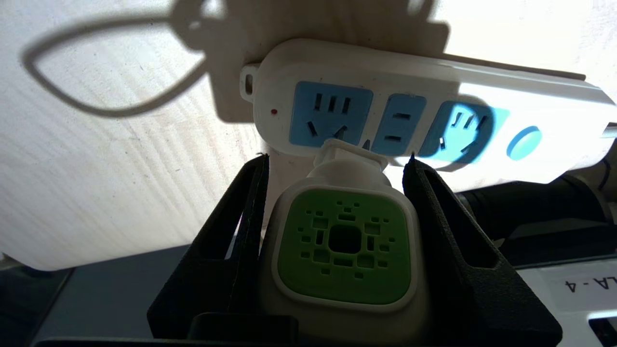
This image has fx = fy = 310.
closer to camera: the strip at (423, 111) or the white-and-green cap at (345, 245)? the white-and-green cap
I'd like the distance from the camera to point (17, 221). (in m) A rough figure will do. 0.24m
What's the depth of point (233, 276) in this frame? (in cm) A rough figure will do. 7cm
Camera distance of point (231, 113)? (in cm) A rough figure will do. 19cm
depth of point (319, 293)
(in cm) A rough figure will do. 7cm
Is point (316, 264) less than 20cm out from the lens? yes
